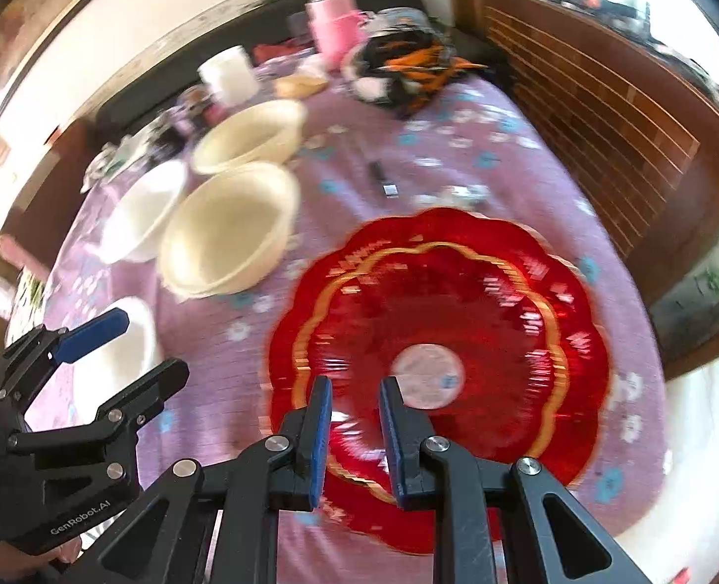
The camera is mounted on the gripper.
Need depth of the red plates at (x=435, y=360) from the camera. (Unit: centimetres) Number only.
19.4

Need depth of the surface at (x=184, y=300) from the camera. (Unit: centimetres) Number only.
27.3

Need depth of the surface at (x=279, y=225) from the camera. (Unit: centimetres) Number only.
21.9

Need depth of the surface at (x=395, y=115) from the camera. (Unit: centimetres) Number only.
32.8

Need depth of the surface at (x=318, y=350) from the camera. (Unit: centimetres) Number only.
19.3

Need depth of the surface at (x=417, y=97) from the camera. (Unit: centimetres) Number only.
29.8

